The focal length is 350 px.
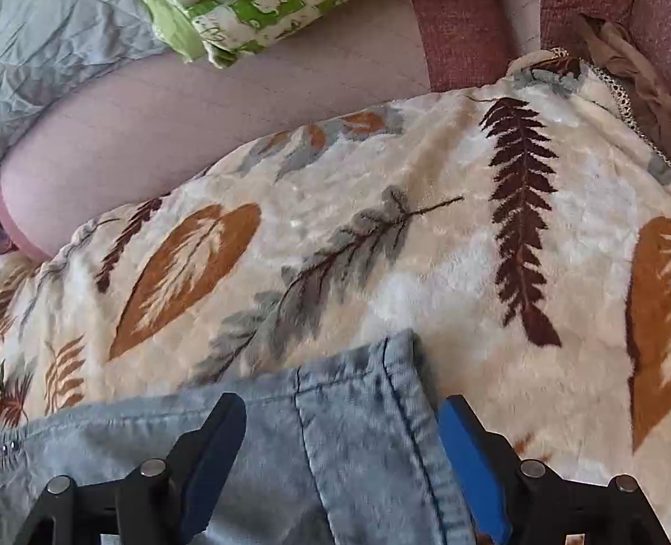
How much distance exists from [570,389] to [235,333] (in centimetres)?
19.7

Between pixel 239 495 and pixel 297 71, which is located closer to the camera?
pixel 239 495

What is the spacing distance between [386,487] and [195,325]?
0.548 ft

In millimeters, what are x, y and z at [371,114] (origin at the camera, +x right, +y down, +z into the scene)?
(34, -151, 308)

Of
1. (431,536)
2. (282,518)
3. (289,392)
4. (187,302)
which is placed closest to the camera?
(431,536)

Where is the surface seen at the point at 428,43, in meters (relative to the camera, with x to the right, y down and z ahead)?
(0.086, -0.220, 0.271)

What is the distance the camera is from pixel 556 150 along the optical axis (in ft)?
0.704

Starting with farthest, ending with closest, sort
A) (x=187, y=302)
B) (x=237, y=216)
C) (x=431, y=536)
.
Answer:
(x=237, y=216) > (x=187, y=302) > (x=431, y=536)

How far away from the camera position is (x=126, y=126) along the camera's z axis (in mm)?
311

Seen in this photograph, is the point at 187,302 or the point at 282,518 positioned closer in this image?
the point at 282,518

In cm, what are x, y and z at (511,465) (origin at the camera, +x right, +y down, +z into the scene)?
(4.0, 4.3, 6.3)

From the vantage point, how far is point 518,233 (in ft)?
0.623

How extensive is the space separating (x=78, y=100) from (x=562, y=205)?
485 millimetres

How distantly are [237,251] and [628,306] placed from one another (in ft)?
0.867

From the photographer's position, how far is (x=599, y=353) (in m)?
0.139

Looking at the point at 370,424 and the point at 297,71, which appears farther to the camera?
the point at 297,71

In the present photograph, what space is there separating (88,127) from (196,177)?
16.0 centimetres

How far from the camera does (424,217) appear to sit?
21.5 cm

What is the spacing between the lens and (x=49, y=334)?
0.295 metres

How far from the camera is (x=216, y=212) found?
29.6cm

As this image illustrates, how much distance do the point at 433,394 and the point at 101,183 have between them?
431 millimetres

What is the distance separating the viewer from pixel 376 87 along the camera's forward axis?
0.306 meters

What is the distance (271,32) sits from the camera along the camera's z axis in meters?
0.217
